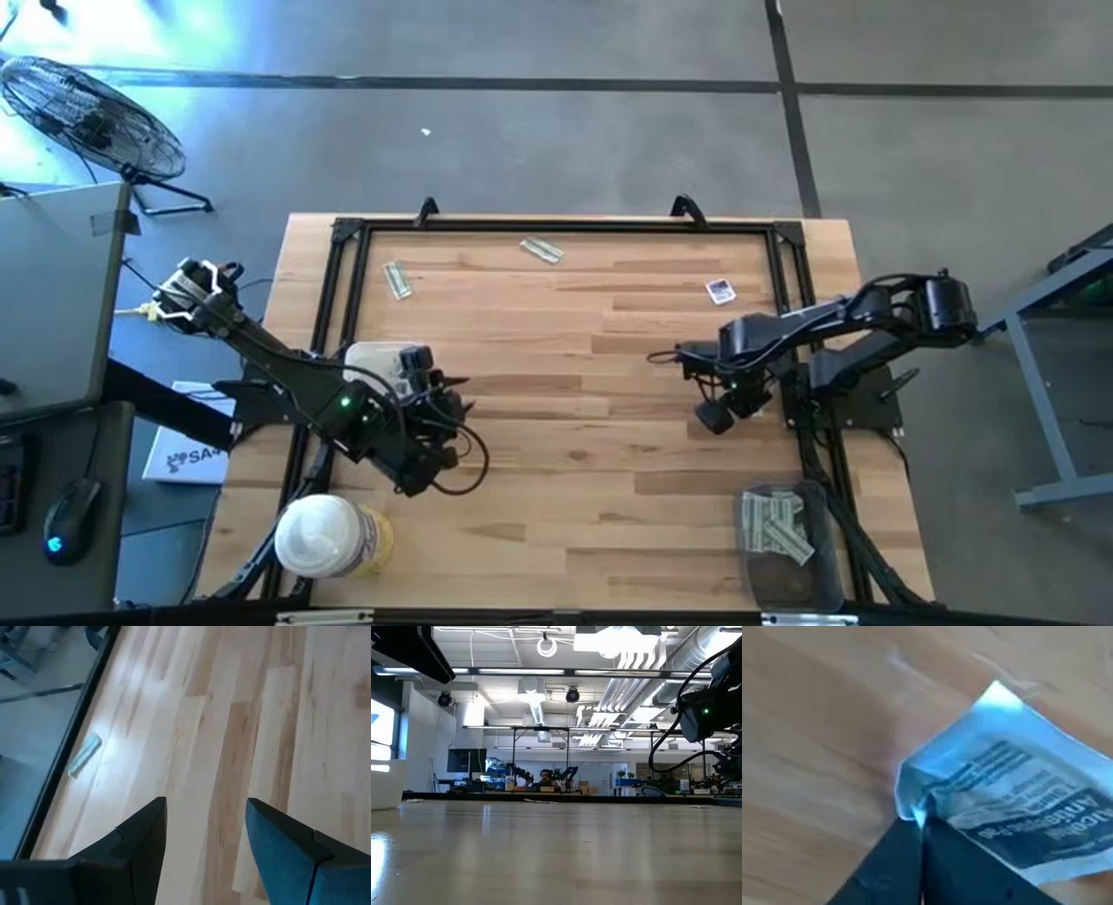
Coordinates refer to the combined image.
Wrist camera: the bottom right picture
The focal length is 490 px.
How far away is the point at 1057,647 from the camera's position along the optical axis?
82 mm

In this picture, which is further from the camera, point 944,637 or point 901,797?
point 901,797

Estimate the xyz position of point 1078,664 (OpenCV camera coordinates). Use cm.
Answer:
(2.5, -1.7, 8.5)

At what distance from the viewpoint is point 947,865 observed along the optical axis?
0.081m

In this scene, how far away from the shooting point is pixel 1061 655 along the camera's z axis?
3.28 inches

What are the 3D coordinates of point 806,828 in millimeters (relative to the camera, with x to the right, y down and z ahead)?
(-26, 13, 101)

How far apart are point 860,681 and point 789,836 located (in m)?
0.041

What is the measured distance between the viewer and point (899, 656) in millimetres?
78

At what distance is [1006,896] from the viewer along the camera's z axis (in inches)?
2.74

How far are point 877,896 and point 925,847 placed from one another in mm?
23

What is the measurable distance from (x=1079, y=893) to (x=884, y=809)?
65mm

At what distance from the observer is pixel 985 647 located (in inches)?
3.15

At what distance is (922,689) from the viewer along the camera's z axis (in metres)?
0.083

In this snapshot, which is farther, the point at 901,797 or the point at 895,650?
the point at 901,797

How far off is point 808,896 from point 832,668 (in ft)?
0.207

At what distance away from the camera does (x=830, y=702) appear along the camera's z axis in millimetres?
82
